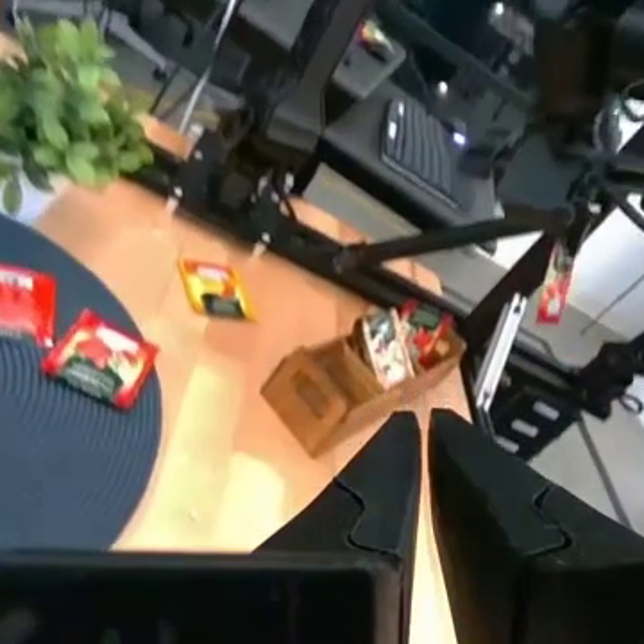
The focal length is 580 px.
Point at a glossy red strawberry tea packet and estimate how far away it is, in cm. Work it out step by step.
Position in the image: (101, 358)
Endpoints: (63, 339), (144, 382)
Apparent span = √((144 − 63)² + (382 − 339)²) = 92 px
Real span ≈ 6.7 cm
Distance from the camera = focal length × real span / apparent span = 580 × 6.7 / 92 = 42.2 cm
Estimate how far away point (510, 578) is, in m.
0.067
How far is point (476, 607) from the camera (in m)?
0.080
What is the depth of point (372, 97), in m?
1.196
